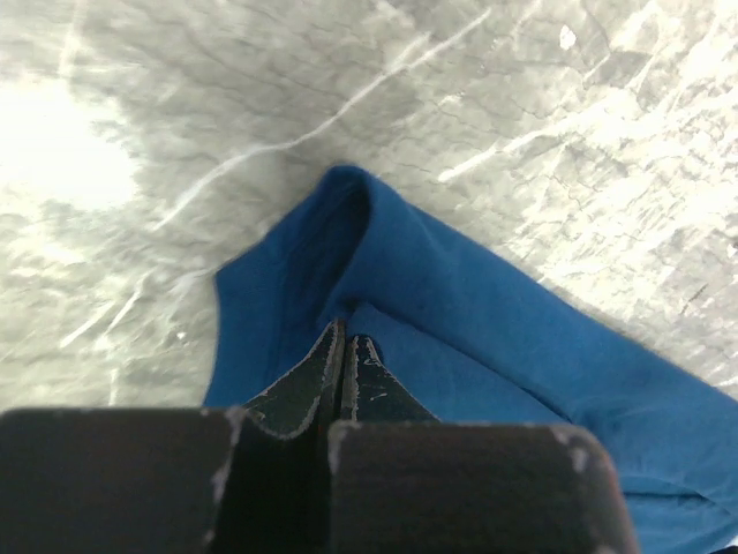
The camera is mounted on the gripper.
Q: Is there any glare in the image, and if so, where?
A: Yes, a bright glare on the surface at the left.
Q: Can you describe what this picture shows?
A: A dark gripper is at a folded blue cloth lying on a shiny, marble-patterned grey surface.
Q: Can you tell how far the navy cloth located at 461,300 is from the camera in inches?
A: The range from the camera to the navy cloth located at 461,300 is 7.4 inches.
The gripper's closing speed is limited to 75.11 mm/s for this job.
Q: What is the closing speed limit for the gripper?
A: 75.11 mm/s
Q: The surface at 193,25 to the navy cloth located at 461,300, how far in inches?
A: The direct distance between the surface at 193,25 and the navy cloth located at 461,300 works out to 5.3 inches.
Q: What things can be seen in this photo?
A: A folded piece of blue fabric, a grey marbled surface with pale veins, and the dark jaws of a gripper are in view.
